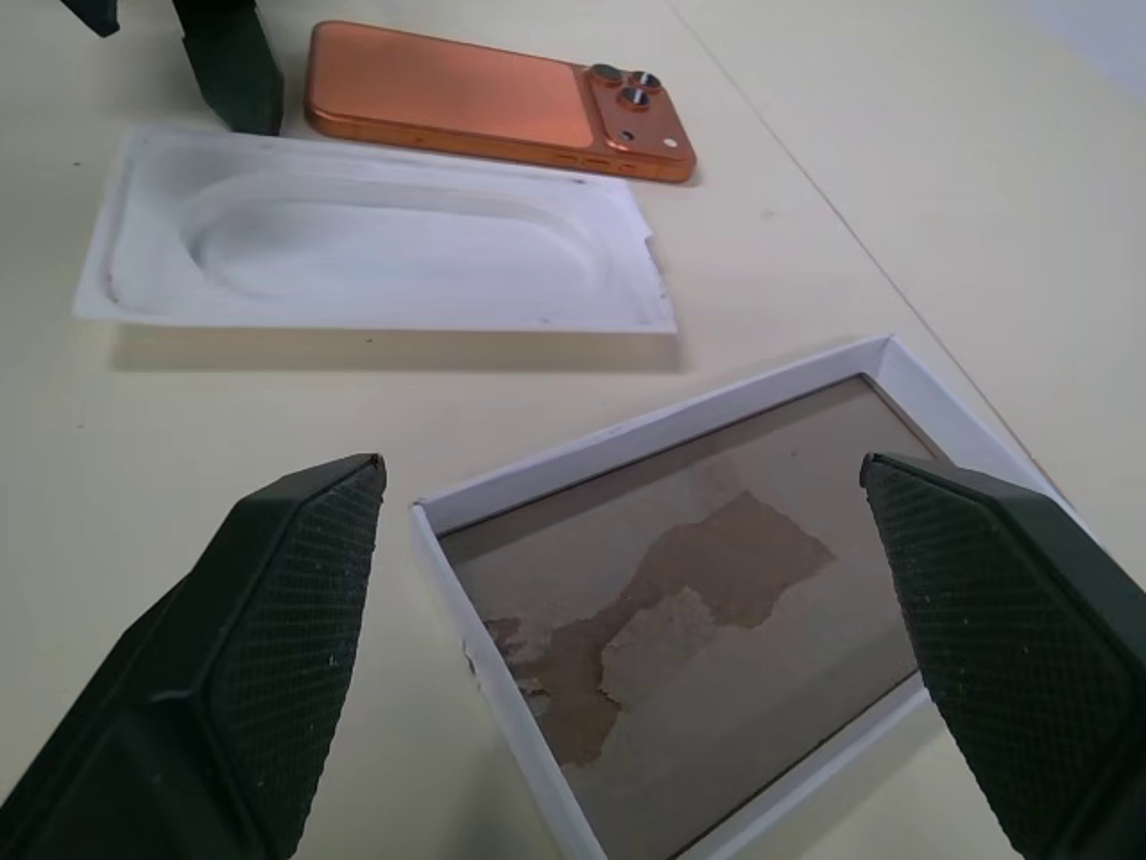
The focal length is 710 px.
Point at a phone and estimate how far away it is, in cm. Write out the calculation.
Position in the image: (396, 88)
Opposite edges: (307, 74), (684, 134)
Apparent size = √((684 − 307)² + (134 − 74)²) = 382 px
Physical size ≈ 16.1 cm
Depth = focal length × physical size / apparent size = 710 × 16.1 / 382 = 29.9 cm
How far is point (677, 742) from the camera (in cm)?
16.2
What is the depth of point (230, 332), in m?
0.203
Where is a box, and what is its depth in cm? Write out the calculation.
Position in the image: (667, 586)
Opposite edges: (677, 405), (852, 760)
Apparent size = √((852 − 677)² + (760 − 405)²) = 396 px
Physical size ≈ 10.3 cm
Depth = focal length × physical size / apparent size = 710 × 10.3 / 396 = 18.5 cm
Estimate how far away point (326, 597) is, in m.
0.077
